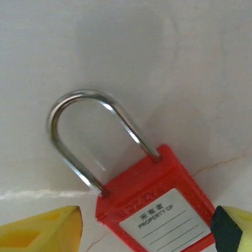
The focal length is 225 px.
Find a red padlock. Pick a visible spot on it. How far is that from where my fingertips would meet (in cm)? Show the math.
Where the fingertips would meet: at (149, 217), depth ≈ 9.4 cm
Red padlock: at (162, 220), depth ≈ 9.1 cm
Ahead = object depth - fingertip depth = 9.1 - 9.4 = -0.3 cm
Right of the fingertips ≈ 0.5 cm
Down from the fingertips ≈ 0.0 cm
Total distance = sqrt(ahead^2 + right^2 + down^2) = sqrt((-0.3)^2 + 0.5^2 + 0.0^2) = 0.6 cm
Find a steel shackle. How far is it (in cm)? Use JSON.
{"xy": [73, 140], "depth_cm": 9.5}
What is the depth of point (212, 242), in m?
0.099
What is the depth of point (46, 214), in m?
0.082
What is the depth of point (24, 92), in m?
0.086
